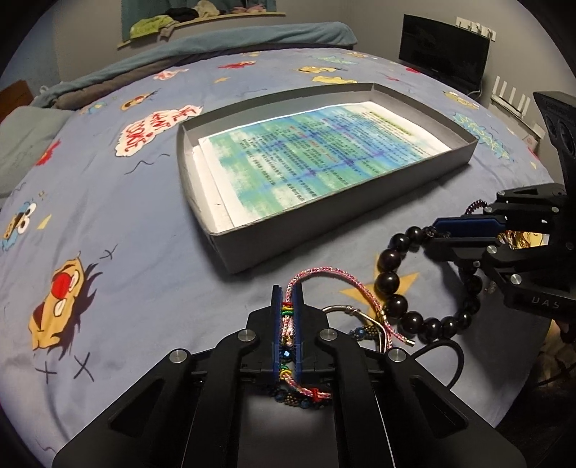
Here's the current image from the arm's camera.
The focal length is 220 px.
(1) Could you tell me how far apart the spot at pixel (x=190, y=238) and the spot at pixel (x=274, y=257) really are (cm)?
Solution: 6.2
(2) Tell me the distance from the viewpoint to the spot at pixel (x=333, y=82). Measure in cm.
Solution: 36.6
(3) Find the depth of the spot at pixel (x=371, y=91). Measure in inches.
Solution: 10.9
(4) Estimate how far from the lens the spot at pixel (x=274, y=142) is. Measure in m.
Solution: 0.215
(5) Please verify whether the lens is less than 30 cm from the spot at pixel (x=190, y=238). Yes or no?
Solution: Yes.
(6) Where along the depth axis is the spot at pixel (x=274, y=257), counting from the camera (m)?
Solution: 0.130
